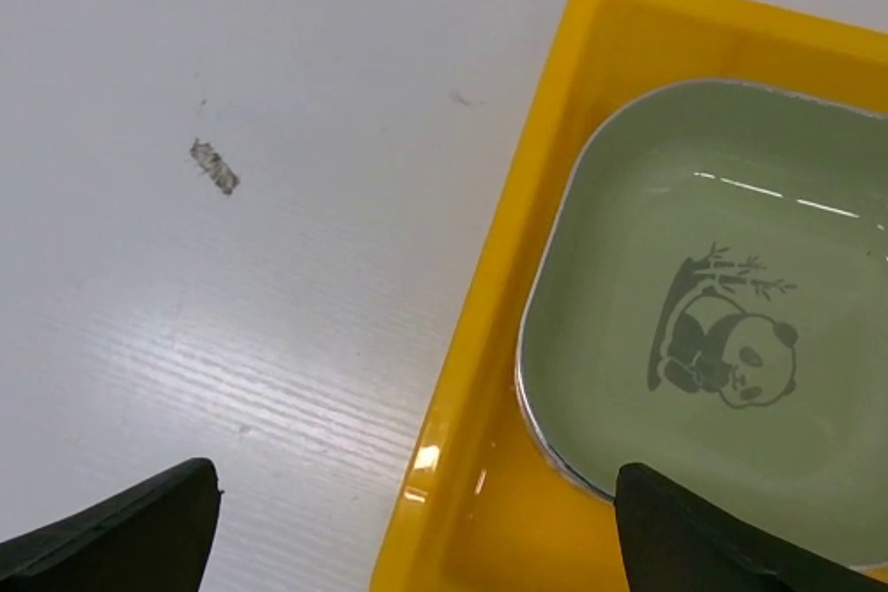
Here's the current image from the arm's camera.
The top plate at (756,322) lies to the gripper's right.
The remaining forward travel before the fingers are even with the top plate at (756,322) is 101 mm.
